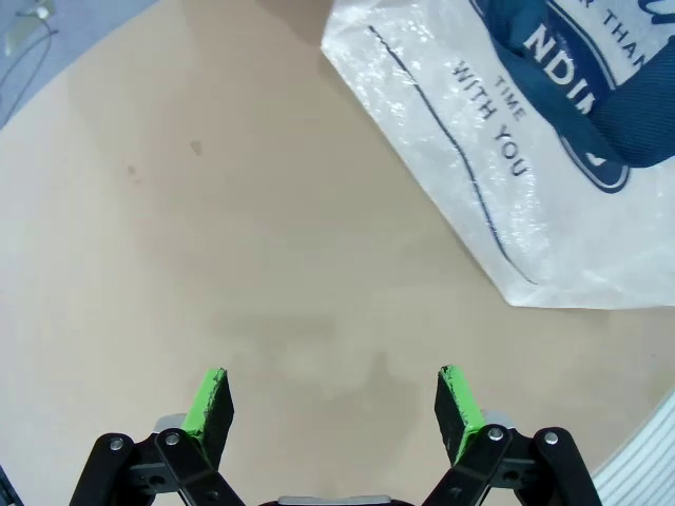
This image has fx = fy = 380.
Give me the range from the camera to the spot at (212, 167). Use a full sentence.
The z-distance from the camera to the spot at (212, 167) is 10.6 in.

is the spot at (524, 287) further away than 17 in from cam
No.

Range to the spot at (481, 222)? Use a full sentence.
The depth at the spot at (481, 222) is 9.7 in.

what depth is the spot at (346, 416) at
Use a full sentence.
The distance from the camera to the spot at (346, 416) comes out to 9.7 in.

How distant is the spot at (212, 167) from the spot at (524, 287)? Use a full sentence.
The distance of the spot at (524, 287) from the spot at (212, 167) is about 9.4 in.

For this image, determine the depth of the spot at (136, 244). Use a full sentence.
The spot at (136, 244) appears at a camera distance of 10.4 in.

